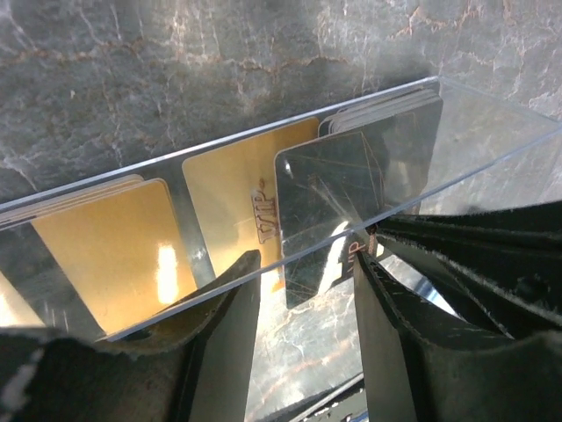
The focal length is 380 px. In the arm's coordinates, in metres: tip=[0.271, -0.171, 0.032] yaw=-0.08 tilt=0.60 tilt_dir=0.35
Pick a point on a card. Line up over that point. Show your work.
Card: at (229, 173)
Spot straight below the gripper: (295, 246)
Offset right in the picture ≈ -0.019 m
Offset up in the picture ≈ 0.033 m
Picture right, in the arm's axes = (cos(yaw), sin(yaw)) = (cos(-0.08), sin(-0.08)) = (0.997, -0.080)
Picture up, in the arm's axes = (-sin(yaw), cos(yaw)) = (0.080, 0.997)
Move = offset right × picture right + offset up × picture up = -0.019 × (0.997, -0.080) + 0.033 × (0.080, 0.997) = (-0.016, 0.034) m
New position = tip + move = (0.271, -0.171) + (-0.016, 0.034) = (0.255, -0.137) m
Length of the move = √((-0.016)² + 0.034²) = 0.038 m
Lined up already (within 0.02 m)? 0.038 ≥ 0.02, so no
